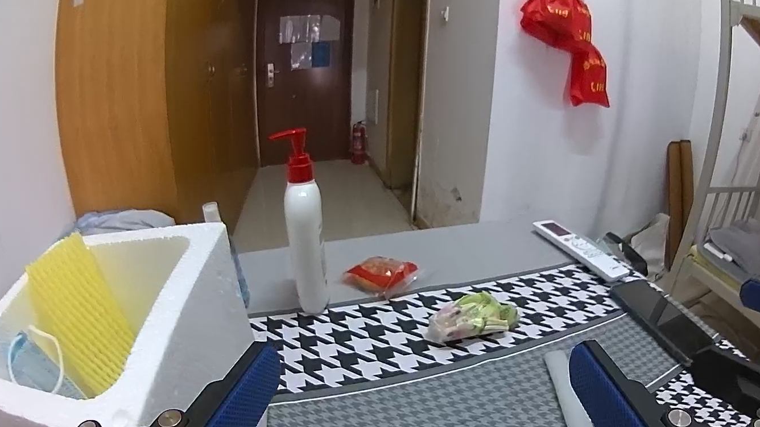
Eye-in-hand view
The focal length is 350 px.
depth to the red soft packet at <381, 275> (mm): 419
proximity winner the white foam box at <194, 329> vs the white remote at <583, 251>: white foam box
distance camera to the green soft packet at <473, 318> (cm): 34.7
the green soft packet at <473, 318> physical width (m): 0.048
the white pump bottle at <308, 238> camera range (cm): 33.7
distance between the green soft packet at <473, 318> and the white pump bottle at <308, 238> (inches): 7.3
